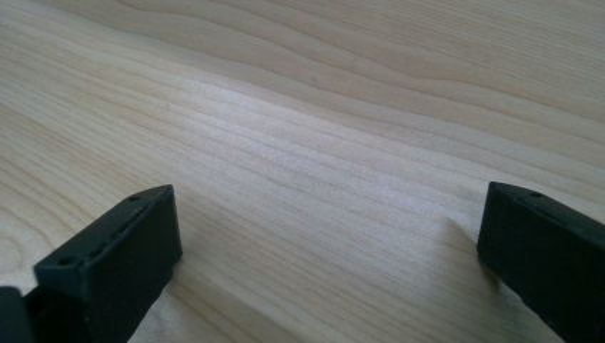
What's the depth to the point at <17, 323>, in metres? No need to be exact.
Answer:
0.05 metres from the camera.
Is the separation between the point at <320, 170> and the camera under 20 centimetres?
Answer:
Yes.
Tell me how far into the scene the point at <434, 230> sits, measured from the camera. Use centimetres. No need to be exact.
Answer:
It's 11 centimetres away.
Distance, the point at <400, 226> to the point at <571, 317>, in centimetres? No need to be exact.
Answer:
About 5 centimetres, straight-line.
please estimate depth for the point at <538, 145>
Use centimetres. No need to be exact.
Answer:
The camera is 12 centimetres from the point at <538, 145>.
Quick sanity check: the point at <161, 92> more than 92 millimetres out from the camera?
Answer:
Yes.
